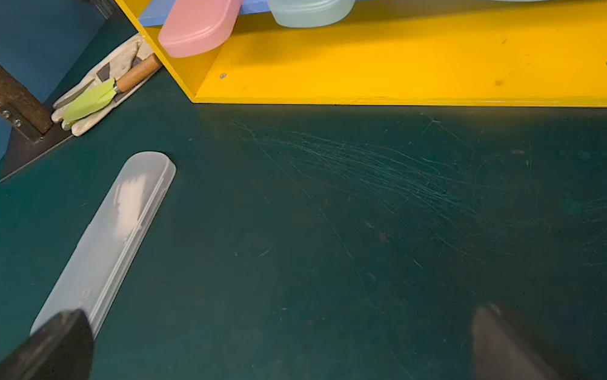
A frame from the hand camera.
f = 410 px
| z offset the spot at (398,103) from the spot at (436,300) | 10.0cm |
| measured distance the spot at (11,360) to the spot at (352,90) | 42.5cm |
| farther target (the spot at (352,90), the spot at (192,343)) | The spot at (352,90) |
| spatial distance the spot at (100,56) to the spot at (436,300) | 72.7cm |
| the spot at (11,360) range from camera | 8.0cm |
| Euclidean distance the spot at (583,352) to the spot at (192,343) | 29.3cm |
